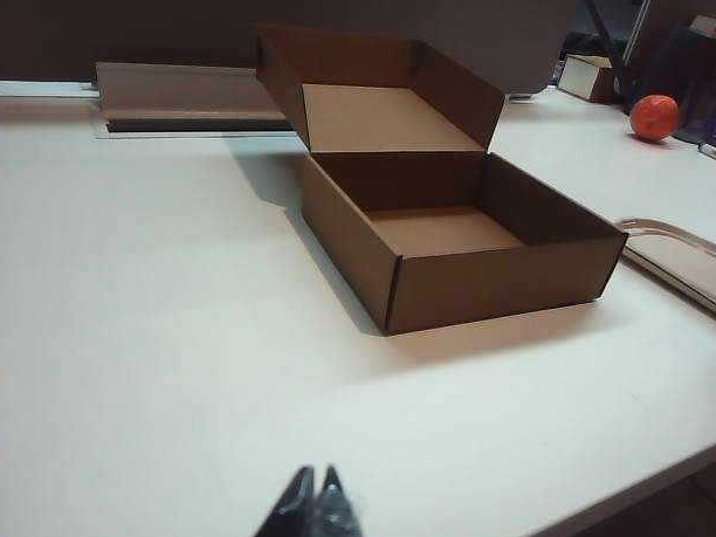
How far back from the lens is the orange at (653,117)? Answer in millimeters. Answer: Close to 894 mm.
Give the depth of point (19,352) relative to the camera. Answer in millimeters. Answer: Roughly 312 mm.
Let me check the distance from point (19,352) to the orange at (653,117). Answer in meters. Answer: They're about 0.956 m apart.
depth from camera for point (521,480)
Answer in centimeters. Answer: Around 27.9 cm.
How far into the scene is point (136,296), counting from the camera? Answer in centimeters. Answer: That's 36.9 cm.
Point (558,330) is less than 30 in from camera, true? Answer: yes
